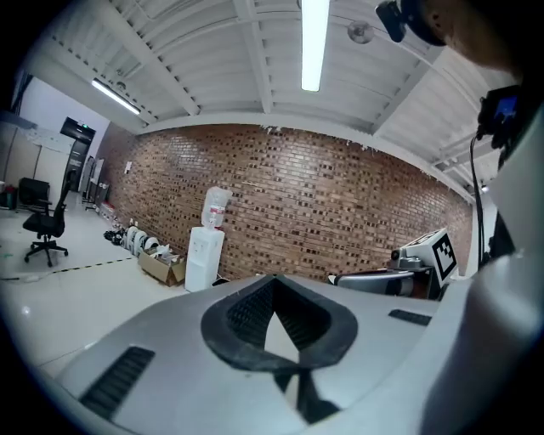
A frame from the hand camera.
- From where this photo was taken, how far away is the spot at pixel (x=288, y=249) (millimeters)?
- 1509 millimeters.
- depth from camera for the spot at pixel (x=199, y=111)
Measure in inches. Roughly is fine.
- 78 inches.
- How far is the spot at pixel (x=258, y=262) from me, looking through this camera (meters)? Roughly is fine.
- 1.53 meters.
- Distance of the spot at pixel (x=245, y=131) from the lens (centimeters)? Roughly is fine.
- 173 centimeters.
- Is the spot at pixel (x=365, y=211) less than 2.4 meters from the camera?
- Yes.
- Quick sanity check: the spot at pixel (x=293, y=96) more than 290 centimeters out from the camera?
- No.
